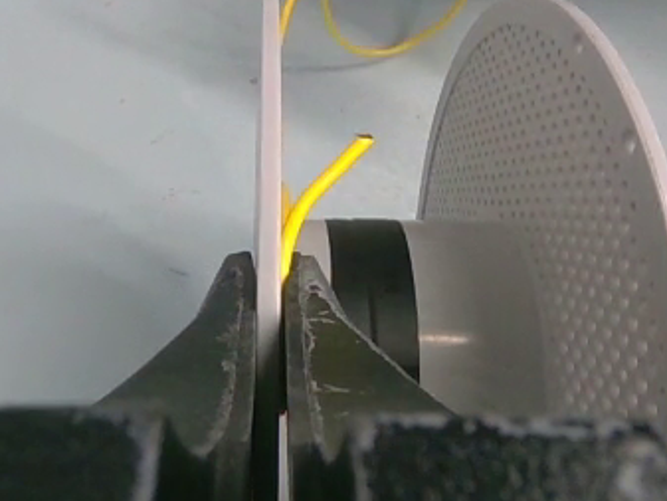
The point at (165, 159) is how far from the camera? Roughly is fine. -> 0.37 m
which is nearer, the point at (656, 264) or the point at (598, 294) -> The point at (656, 264)
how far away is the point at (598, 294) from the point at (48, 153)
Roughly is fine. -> 0.29 m
